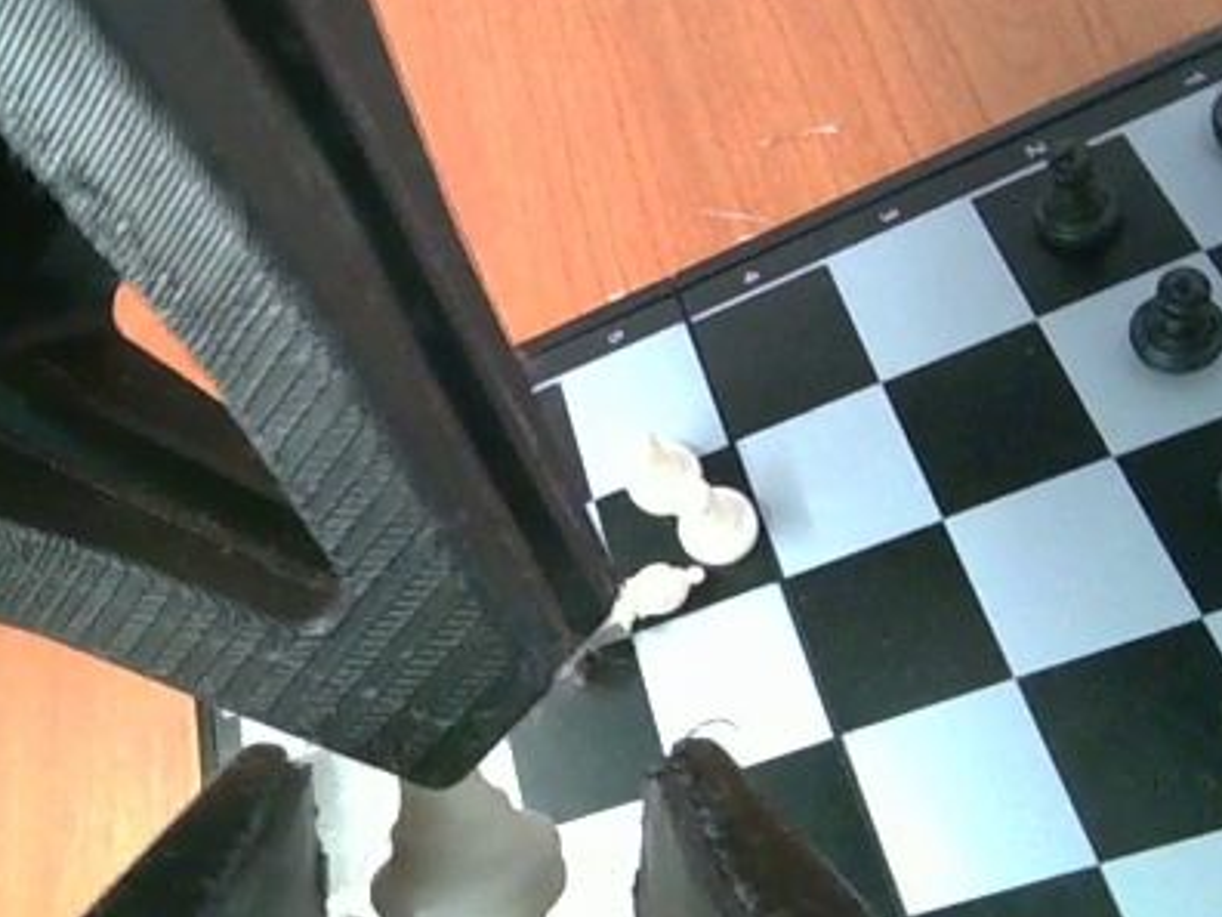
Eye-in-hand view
Test: the black square at (995, 418) width greater than 1.5cm? Answer in JSON.
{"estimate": true}
The black square at (995, 418) is how far from the black-and-silver checkerboard at (1050, 711)? Give it in centimetres. Answer in JSON.
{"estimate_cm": 5.6}
